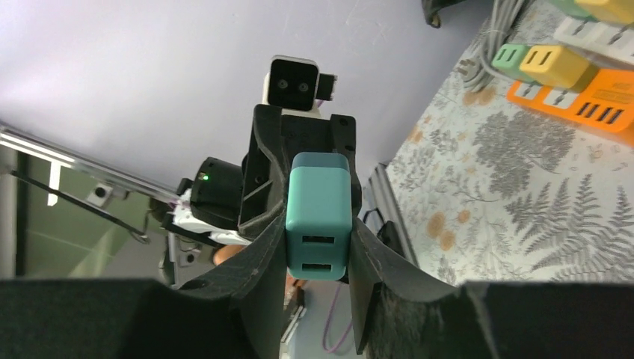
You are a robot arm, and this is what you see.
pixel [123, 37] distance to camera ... 61.9 cm
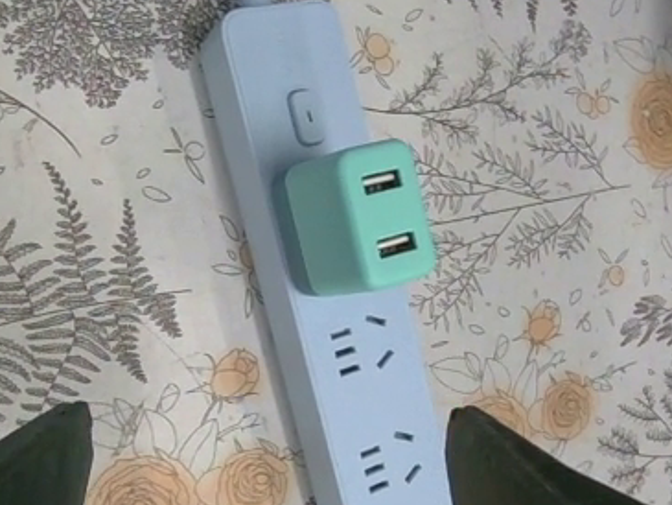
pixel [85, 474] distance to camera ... 14.3 cm
